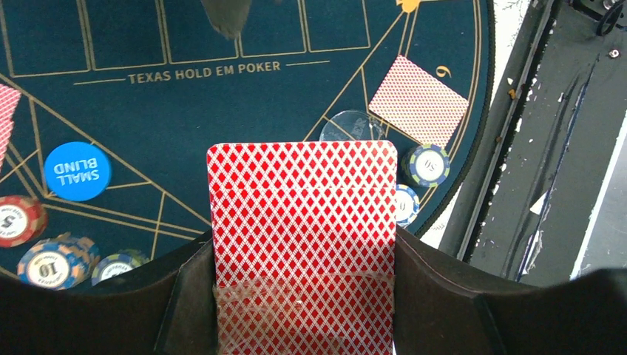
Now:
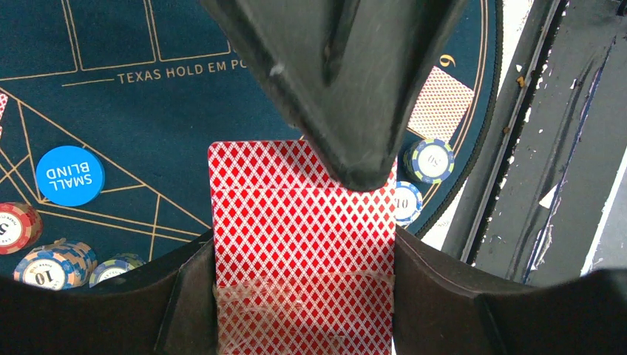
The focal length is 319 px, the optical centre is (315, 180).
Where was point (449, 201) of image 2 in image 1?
[444, 205]
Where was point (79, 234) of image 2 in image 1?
[84, 228]
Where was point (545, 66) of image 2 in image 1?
[534, 80]
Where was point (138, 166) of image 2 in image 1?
[145, 163]
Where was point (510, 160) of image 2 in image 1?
[502, 167]
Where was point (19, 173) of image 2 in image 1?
[27, 167]
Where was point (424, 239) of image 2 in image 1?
[422, 239]
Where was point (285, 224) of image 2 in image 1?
moved
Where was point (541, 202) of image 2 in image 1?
[532, 208]
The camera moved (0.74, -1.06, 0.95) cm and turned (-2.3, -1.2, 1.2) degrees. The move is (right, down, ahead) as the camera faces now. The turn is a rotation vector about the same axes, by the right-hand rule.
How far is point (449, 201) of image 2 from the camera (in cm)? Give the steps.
Match in image 1: (444, 205)
Lens distortion: small
With the camera's turn undone = (444, 205) rotated by (2.3, 1.2, -1.2) degrees = (452, 190)
Shift in y = 190 - 201 = -11 px
Pixels from centre = 190 - 180 = 10 px
Depth = (focal length × move down - pixels from centre × move ahead) / shift = (319 × (-1.06) - 10 × 0.95) / (-11) = (-338.14 - 9.5) / (-11) = -347.64 / (-11) = 31.6 cm
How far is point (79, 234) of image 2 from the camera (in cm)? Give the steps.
Match in image 1: (84, 228)
Lens distortion: small
With the camera's turn undone = (84, 228) rotated by (2.3, 1.2, -1.2) degrees = (96, 219)
Shift in x = 96 - 79 = 17 px
Pixels from centre = 96 - 315 = -219 px
Depth = (focal length × move right - pixels from centre × move ahead) / shift = (319 × 0.74 - (-219) × 0.95) / 17 = (236.06 - (-208.05)) / 17 = 444.11 / 17 = 26.1 cm
